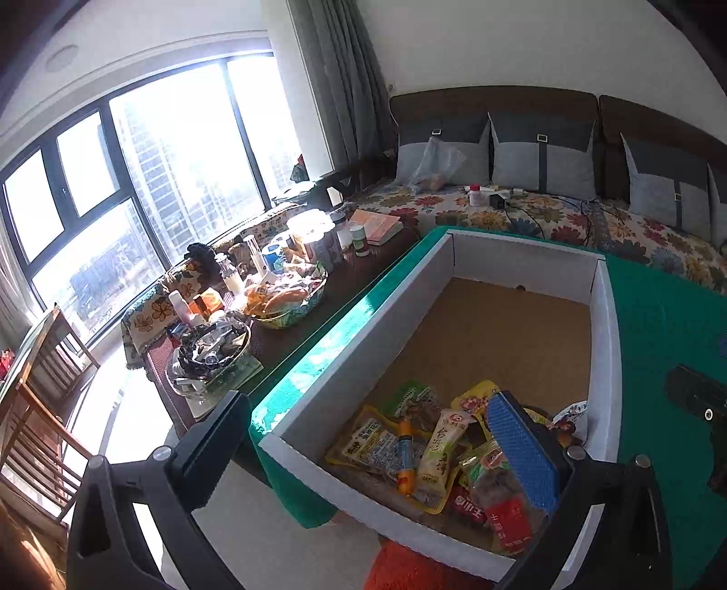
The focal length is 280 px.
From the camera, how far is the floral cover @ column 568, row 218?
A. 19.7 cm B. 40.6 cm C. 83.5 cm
C
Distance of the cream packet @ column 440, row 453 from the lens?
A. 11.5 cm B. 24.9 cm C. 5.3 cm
B
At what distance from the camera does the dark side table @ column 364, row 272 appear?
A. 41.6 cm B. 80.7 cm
B
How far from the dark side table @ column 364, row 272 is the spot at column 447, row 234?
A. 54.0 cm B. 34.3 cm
B
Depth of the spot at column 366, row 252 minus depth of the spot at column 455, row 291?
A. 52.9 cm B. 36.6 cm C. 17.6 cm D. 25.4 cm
B
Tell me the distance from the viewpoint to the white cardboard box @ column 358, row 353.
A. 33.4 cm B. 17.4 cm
A
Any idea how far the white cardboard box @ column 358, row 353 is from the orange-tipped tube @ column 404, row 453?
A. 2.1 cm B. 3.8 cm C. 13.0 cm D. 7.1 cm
C
